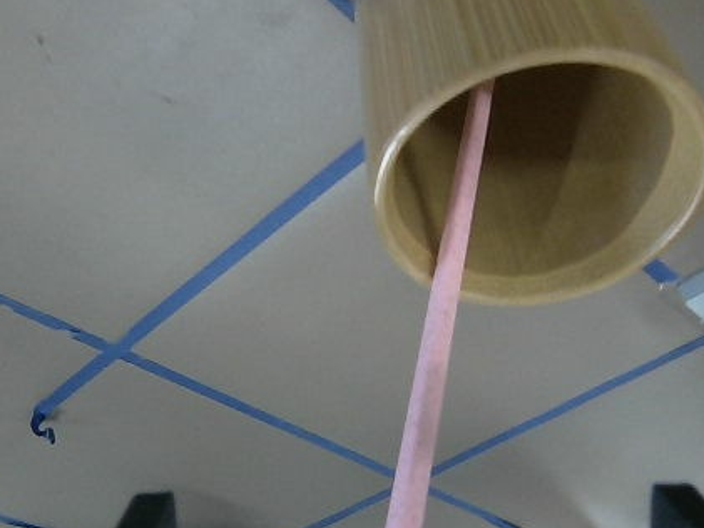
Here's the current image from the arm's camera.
For pixel (116, 388) versus pixel (556, 493), closer to the camera is pixel (116, 388).
From where the picture was taken, pixel (459, 410) is about 19.7 inches away.
Relative to the camera, pixel (102, 507) sits at a depth of 23.0 inches.
Looking through the camera, pixel (410, 84) is about 6.8 inches away.
Measured from the camera, pixel (382, 69) is 7.5 inches away.
Looking through the camera, pixel (178, 34) is about 11.5 inches away.
